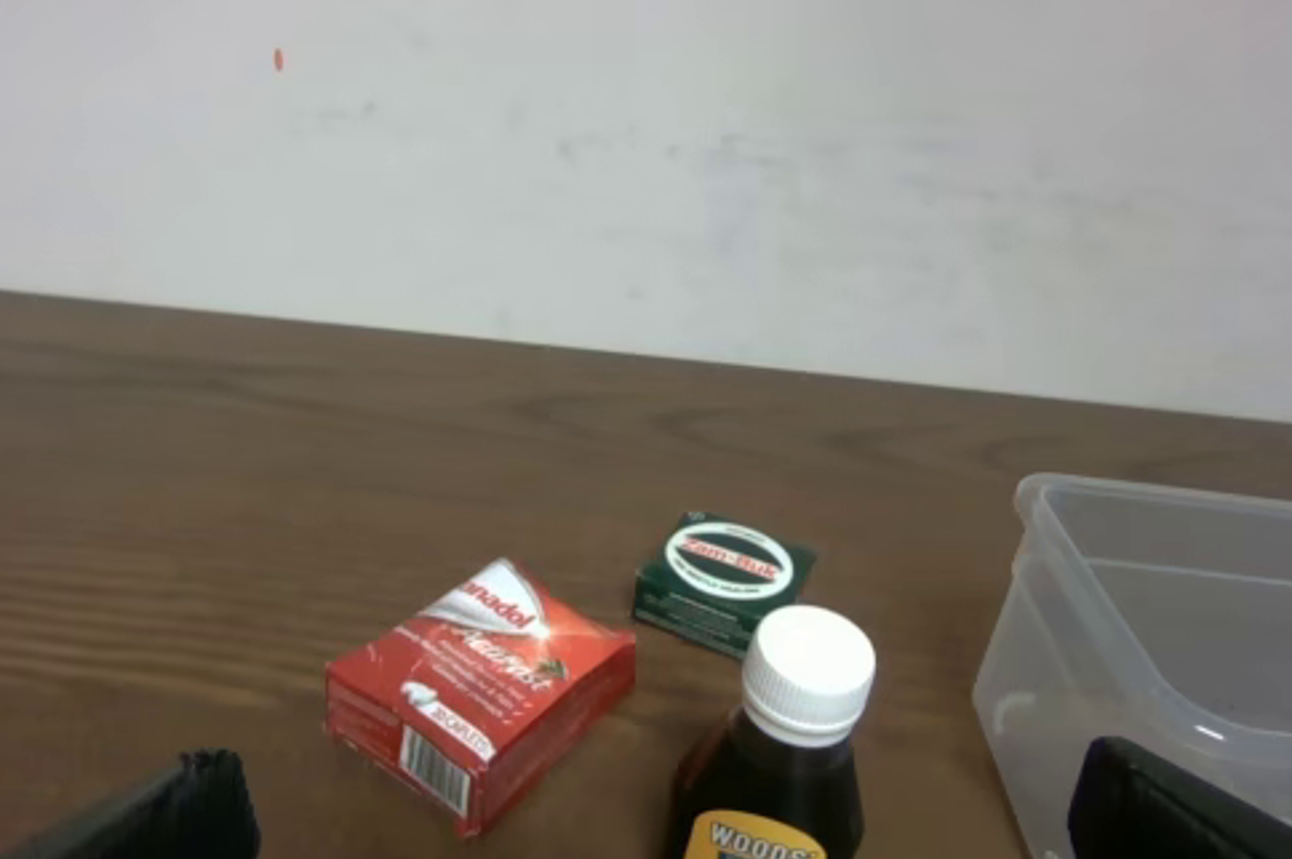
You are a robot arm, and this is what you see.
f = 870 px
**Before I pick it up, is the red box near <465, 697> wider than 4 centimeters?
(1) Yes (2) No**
1

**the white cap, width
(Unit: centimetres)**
3 centimeters

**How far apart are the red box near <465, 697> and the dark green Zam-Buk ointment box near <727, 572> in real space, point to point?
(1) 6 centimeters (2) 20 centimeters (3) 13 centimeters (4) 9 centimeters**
3

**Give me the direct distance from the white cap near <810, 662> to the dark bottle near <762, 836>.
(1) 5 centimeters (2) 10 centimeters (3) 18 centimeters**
1

